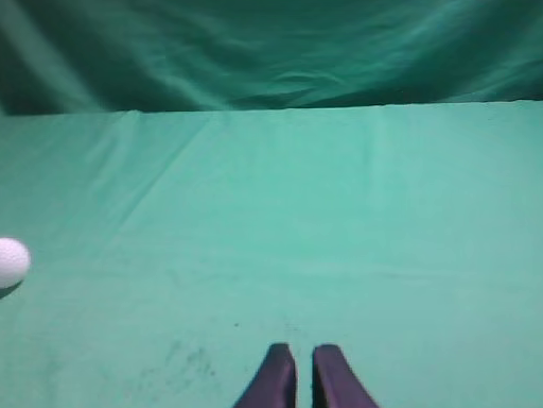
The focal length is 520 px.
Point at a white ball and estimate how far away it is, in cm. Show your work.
Location: (2, 258)
Edge pixels: (2, 238), (2, 288)
Apparent size = 288 - 238 = 50 px
Real size ≈ 4.0 cm
Depth = focal length * real size / apparent size = 520 * 4.0 / 50 = 41.6 cm
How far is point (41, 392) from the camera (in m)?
0.331
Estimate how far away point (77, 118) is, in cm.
75.7
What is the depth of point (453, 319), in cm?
34.6
